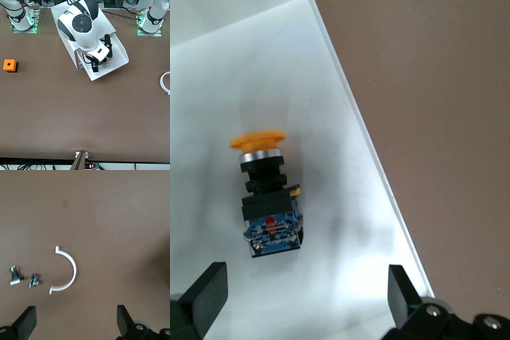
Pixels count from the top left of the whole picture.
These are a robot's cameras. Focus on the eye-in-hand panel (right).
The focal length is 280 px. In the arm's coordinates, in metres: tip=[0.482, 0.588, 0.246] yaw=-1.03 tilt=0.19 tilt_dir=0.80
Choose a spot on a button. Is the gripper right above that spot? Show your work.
Button: at (266, 198)
Spot straight below the gripper: (315, 255)
Error right in the picture ≈ -0.029 m
Error up in the picture ≈ 0.043 m
Picture right, in the arm's axes = (cos(yaw), sin(yaw)) = (cos(-1.03), sin(-1.03)) = (0.515, -0.857)
Picture up, in the arm's axes = (-sin(yaw), cos(yaw)) = (0.857, 0.515)
Move = error right · picture right + error up · picture up = -0.029 · (0.515, -0.857) + 0.043 · (0.857, 0.515) = (0.022, 0.047) m
Goal = tip + move = (0.482, 0.588) + (0.022, 0.047) = (0.504, 0.635) m
Distance to move = √(0.022² + 0.047²) = 0.052 m
Lined up (within 0.02 m)? 0.052 ≥ 0.02, so no
